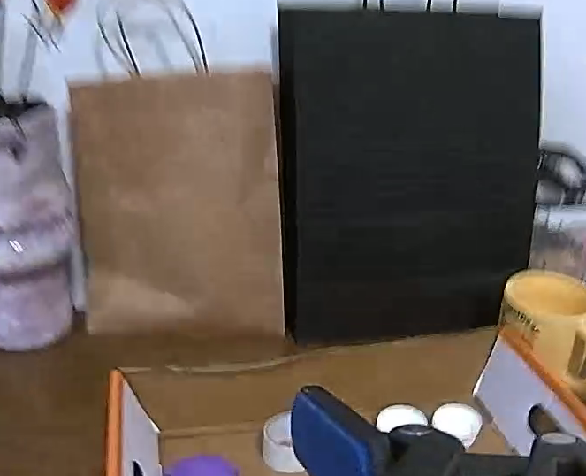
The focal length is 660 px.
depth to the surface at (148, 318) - 66.0cm
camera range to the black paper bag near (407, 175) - 61.8cm
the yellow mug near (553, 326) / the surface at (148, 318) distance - 39.6cm
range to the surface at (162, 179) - 63.2cm
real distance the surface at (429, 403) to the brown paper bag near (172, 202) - 30.9cm
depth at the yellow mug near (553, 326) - 55.2cm
